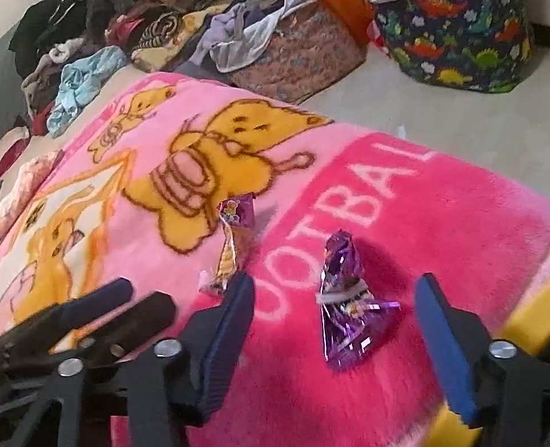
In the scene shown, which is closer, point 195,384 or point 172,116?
point 195,384

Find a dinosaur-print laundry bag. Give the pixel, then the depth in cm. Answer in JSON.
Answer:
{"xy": [458, 31], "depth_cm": 75.8}

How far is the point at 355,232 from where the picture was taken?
22.2cm

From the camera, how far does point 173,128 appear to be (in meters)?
0.438

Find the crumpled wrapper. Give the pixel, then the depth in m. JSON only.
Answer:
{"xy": [350, 304], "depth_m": 0.183}

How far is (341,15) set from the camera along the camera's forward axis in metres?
1.254

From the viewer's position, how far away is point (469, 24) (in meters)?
0.722

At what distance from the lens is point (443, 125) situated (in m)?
0.919

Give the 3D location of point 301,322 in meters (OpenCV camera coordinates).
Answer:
(0.014, 0.059, 0.202)

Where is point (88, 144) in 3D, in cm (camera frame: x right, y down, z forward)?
(-41.6, -15.9, 67.4)

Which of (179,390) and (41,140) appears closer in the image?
(179,390)

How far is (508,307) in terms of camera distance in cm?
15.8

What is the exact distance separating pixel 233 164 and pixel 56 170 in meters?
0.609

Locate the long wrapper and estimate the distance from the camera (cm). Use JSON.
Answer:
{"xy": [233, 247], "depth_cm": 24.5}

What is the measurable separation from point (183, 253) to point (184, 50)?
1423mm

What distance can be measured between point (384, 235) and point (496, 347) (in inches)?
5.69

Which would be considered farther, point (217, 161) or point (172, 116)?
point (172, 116)

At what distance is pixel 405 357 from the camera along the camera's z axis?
16.3 centimetres

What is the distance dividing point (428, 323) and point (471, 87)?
1.083m

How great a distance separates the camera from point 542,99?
78.3 cm
